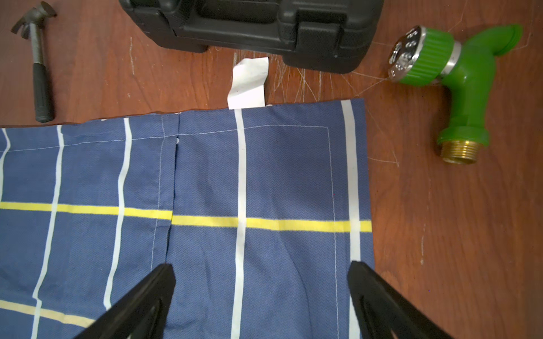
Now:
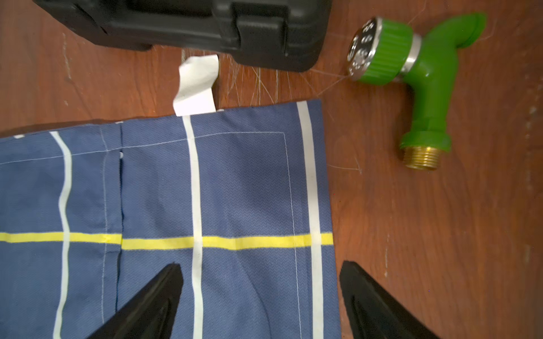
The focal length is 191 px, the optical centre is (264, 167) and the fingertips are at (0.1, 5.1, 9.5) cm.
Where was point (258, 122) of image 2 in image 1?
[304, 117]
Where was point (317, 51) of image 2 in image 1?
[363, 55]
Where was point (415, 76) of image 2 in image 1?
[453, 79]
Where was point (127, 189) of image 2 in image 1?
[180, 171]
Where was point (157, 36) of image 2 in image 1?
[220, 38]
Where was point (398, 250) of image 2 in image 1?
[435, 240]
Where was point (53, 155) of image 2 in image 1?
[116, 138]
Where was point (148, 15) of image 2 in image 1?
[215, 21]
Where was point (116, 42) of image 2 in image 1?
[181, 43]
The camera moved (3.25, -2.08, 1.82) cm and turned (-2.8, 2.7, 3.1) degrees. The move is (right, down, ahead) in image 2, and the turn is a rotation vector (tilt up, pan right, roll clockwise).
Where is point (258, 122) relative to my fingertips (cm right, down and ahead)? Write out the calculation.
Same point in image 1: (304, 117)
Lens distortion: small
With the camera's turn undone = (304, 117) rotated by (2.8, -2.7, -3.1) degrees = (292, 105)
Disparity in x = 292 - 258 = 34 px
Pixels from centre = 292 - 264 = 28 px
Depth = (focal length * move right - pixels from centre * move ahead) / disparity = (191 * 3.25 - 28 * 1.82) / 34 = (620.75 - 50.96) / 34 = 569.79 / 34 = 16.8 cm
Right of the camera ~ -0.5 cm
Down from the camera ~ -3.7 cm
From the fingertips = (right, down, depth) - fingertips = (-0.5, -3.7, 16.8) - (0.1, 5.1, 9.5) = (-0.6, -8.8, 7.3) cm
Would closing now pinch that exact spot? no
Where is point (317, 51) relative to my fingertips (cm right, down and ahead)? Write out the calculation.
Same point in image 1: (363, 55)
Lens distortion: small
With the camera's turn undone = (363, 55) rotated by (2.8, -2.7, -3.1) degrees = (348, 40)
Disparity in x = 348 - 317 = 31 px
Pixels from centre = 348 - 264 = 84 px
Depth = (focal length * move right - pixels from centre * move ahead) / disparity = (191 * 3.25 - 84 * 1.82) / 31 = (620.75 - 152.88) / 31 = 467.87 / 31 = 15.1 cm
Right of the camera ~ 4.3 cm
Down from the camera ~ -8.6 cm
From the fingertips = (right, down, depth) - fingertips = (4.3, -8.6, 15.1) - (0.1, 5.1, 9.5) = (4.2, -13.7, 5.6) cm
Would closing now pinch that exact spot? no
